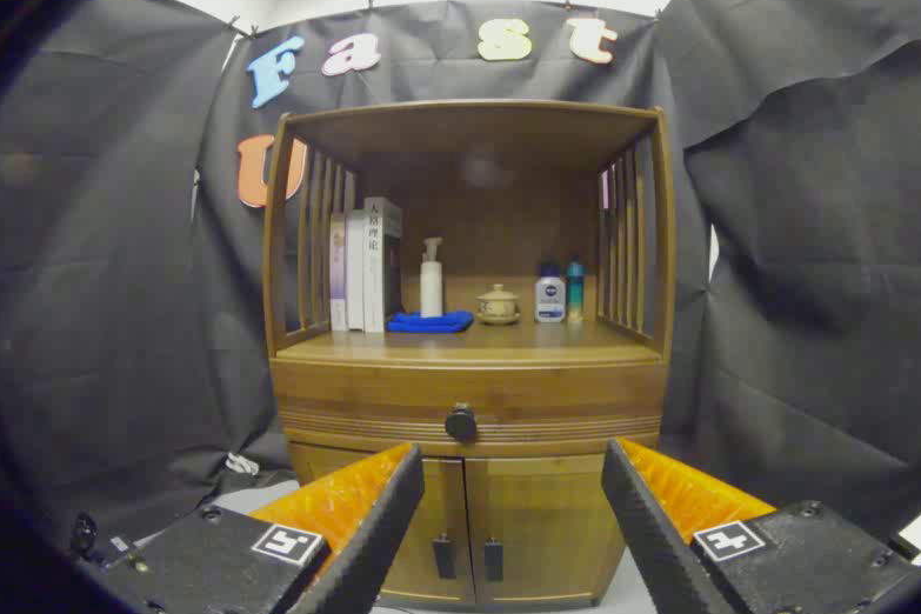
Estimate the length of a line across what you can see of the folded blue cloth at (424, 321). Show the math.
Actual size ~ 15.2 cm
Opposite edges: (388, 321), (471, 321)
Size in pixels = 471 - 388 = 83 px
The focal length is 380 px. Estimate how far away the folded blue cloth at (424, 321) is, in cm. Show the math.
Depth = focal length * actual size / size in pixels = 380 * 15.2 / 83 = 69.6 cm
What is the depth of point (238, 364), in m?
1.025
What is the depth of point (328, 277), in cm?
64.0
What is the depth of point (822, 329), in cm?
61.7
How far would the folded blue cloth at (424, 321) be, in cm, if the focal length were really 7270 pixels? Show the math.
Depth = focal length * actual size / size in pixels = 7270 * 15.2 / 83 = 1331.4 cm
